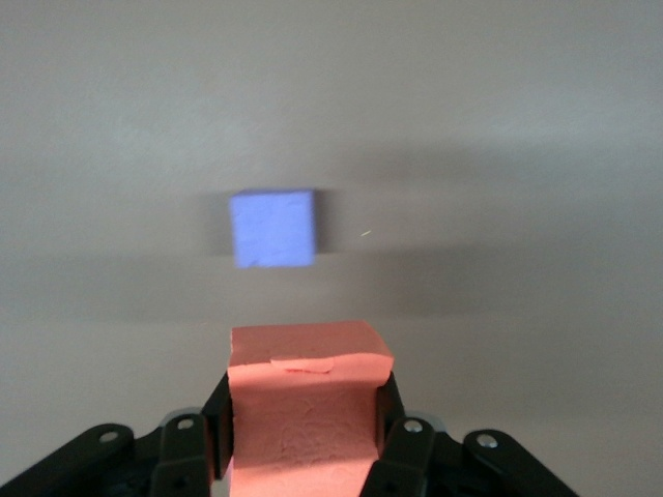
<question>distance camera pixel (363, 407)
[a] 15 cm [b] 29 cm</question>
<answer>a</answer>
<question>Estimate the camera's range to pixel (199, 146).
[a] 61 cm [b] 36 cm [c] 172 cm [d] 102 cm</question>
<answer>b</answer>
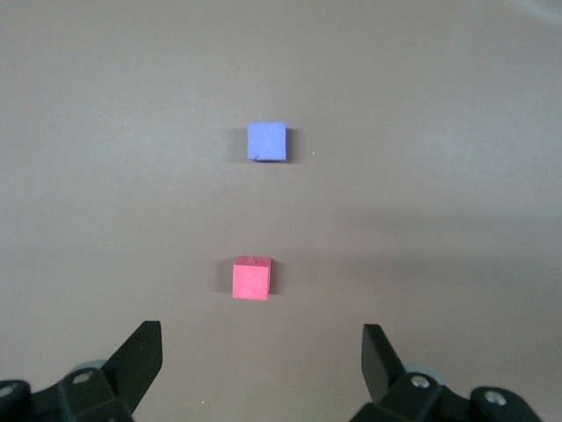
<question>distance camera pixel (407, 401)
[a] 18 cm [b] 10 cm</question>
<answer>b</answer>
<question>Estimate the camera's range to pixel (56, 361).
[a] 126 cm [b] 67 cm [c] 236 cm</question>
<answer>b</answer>
